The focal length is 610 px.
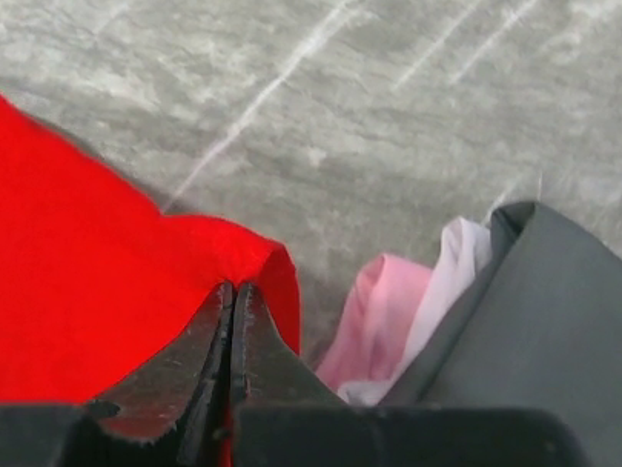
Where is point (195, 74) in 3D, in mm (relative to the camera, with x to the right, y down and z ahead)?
(-52, -72, 269)

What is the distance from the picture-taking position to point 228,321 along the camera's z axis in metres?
0.117

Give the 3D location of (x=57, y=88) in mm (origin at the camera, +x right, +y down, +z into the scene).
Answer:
(-115, -66, 263)

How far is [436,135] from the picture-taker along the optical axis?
0.911 ft

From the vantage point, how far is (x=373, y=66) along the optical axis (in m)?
0.276

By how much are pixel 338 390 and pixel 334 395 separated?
0.555 ft

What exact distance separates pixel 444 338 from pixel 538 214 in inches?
2.27

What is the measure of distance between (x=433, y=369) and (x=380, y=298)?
0.040m

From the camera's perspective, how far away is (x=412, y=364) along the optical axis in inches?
8.76

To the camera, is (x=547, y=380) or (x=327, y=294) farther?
(x=327, y=294)

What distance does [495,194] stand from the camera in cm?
27.9

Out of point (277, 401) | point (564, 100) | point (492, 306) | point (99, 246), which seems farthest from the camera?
point (564, 100)

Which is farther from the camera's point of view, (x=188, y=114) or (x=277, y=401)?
(x=188, y=114)

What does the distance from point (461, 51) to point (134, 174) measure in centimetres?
15.8

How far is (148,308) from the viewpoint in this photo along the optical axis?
25.2cm

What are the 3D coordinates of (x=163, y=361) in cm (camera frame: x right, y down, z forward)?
(-2.3, 2.0, 9.4)

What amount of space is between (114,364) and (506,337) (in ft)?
0.516

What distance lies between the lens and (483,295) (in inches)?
8.84

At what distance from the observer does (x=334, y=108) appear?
0.274 meters

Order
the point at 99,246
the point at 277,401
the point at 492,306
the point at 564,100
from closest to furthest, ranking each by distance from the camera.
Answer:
the point at 277,401
the point at 492,306
the point at 99,246
the point at 564,100

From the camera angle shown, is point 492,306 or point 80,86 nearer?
point 492,306

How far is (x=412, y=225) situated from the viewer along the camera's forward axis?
275mm

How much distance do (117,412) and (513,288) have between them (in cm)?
18.2
